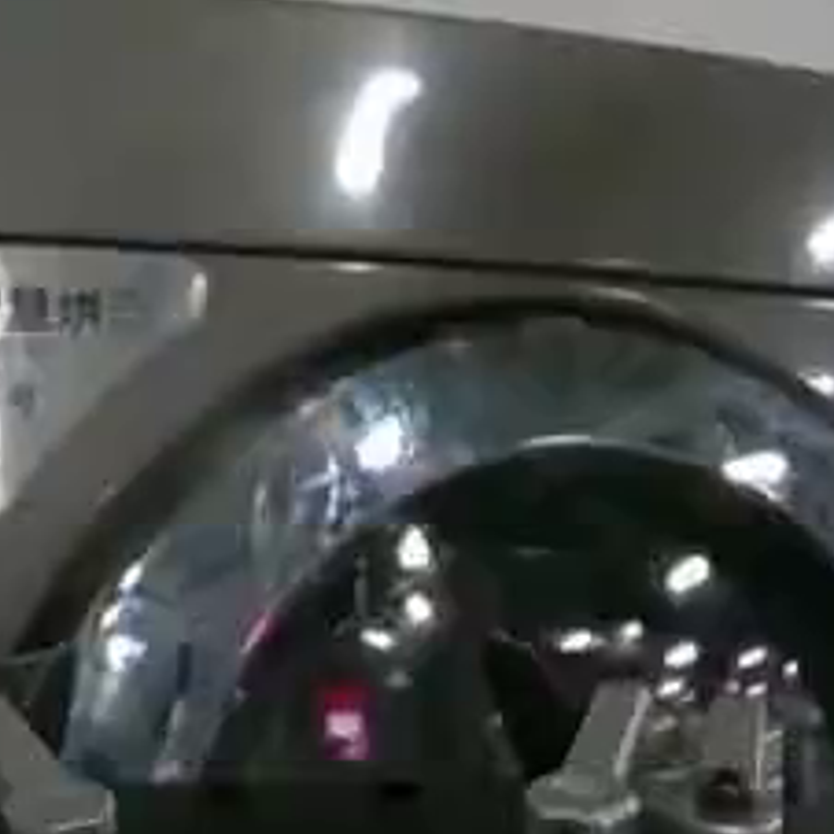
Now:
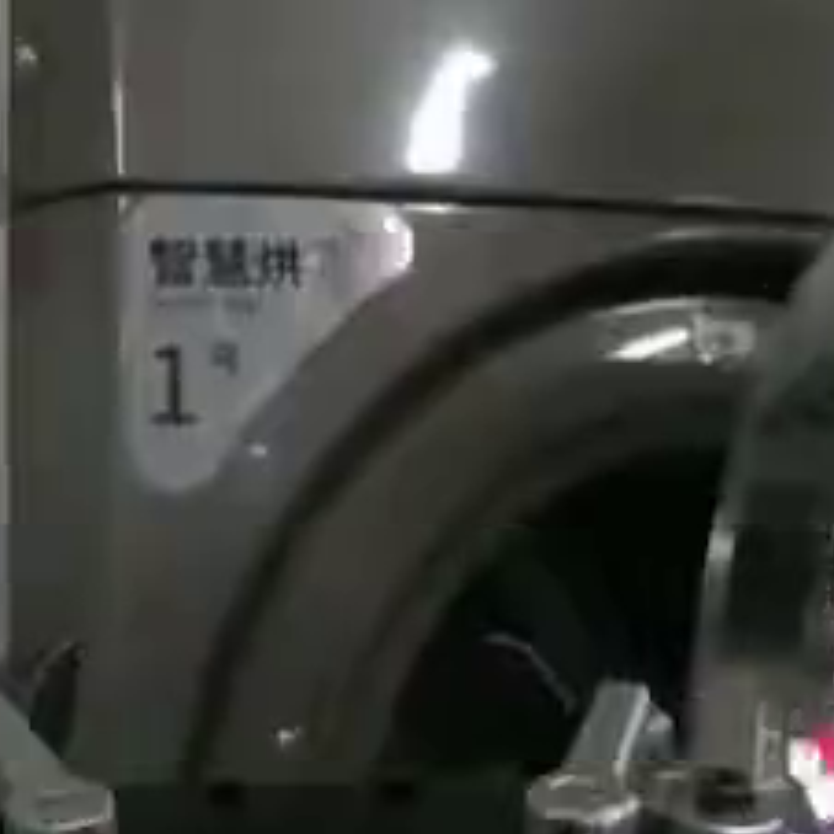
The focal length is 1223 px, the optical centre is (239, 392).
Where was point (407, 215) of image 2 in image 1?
[207, 267]
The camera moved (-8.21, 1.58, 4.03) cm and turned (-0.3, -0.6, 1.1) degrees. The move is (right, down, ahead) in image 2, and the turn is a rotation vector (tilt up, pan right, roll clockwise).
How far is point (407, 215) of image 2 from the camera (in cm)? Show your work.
In image 1: (207, 267)
Lens distortion: small
Corrected for the turn = (207, 267) rotated by (0.3, 0.6, -1.1) degrees = (217, 261)
Shift in x = 217 - 407 = -190 px
Pixels from centre = 217 - 239 = -22 px
Depth = (focal length * move right - pixels from centre * move ahead) / shift = (1223 * (-8.21) - (-22) * 4.03) / (-190) = (-10040.83 - (-88.66)) / (-190) = -9952.17 / (-190) = 52.4 cm
